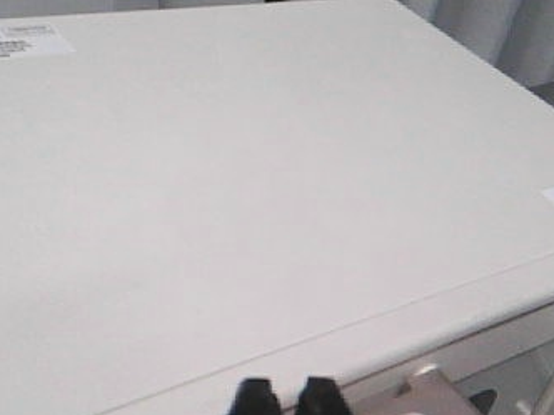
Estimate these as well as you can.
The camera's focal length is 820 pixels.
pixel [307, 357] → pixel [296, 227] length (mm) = 53
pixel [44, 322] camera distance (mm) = 197
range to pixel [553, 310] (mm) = 256
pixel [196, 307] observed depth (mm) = 211
